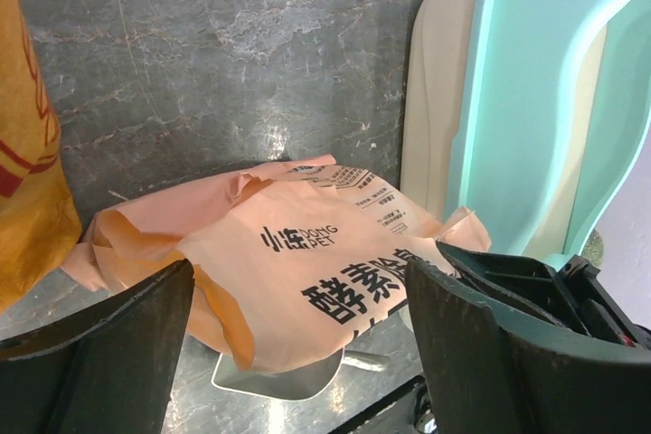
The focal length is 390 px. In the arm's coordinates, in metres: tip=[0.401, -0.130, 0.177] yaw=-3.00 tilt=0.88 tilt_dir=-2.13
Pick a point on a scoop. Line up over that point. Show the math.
Scoop: pixel (296, 384)
Spot straight below the gripper: (176, 207)
Error right in the image ≈ 0.113 m
Error up in the image ≈ -0.199 m
Image right, in the arm's axes = (cos(yaw), sin(yaw)) = (cos(-3.00), sin(-3.00)) = (-0.990, -0.141)
Image up, in the arm's axes = (-sin(yaw), cos(yaw)) = (0.141, -0.990)
Move = error right · image right + error up · image up = 0.113 · (-0.990, -0.141) + (-0.199) · (0.141, -0.990) = (-0.140, 0.181) m
Goal = tip + move = (0.401, -0.130) + (-0.140, 0.181) = (0.261, 0.051) m
Length of the move = √((-0.140)² + 0.181²) = 0.229 m
Already lined up (within 0.02 m)? 0.229 ≥ 0.02, so no
